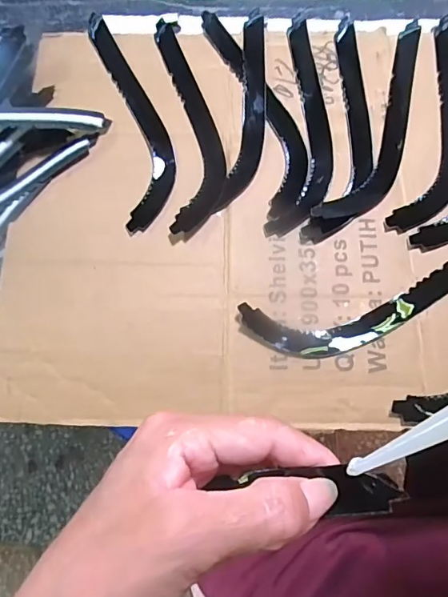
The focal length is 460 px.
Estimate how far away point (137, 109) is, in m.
0.379
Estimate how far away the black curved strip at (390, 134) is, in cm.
37.9
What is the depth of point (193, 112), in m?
0.381
